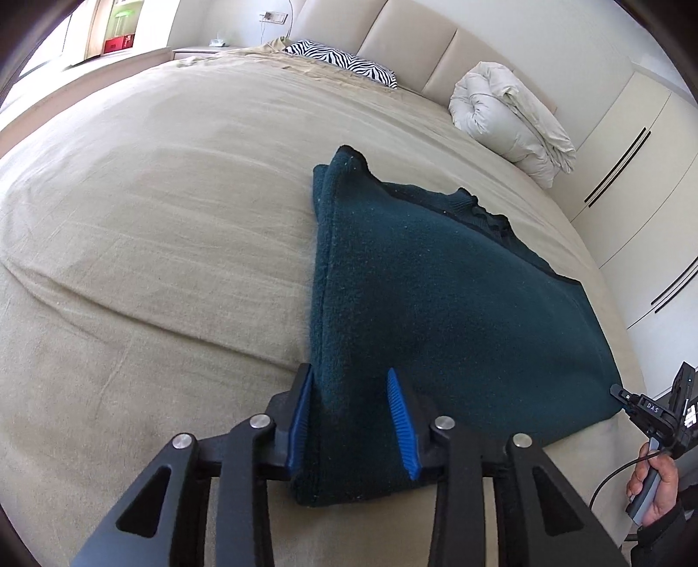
Report the point-to-point distance between the spot at pixel [136, 208] and the spot at pixel [357, 134]. Give it in m. Roughly is fine.
0.31 meters
The spot at pixel [302, 172] is less than 0.4 meters from camera, true?
yes
Which is at less depth: the spot at pixel [136, 208] or the spot at pixel [513, 372]?
the spot at pixel [136, 208]
Determine the distance from the spot at pixel [513, 372] to the spot at pixel [304, 264]. Give it in m. Roughly is fine.
0.17 meters
Can you estimate how far the spot at pixel [302, 172] is from the spot at pixel [506, 364], in m? Roughly is fine.
0.23 meters
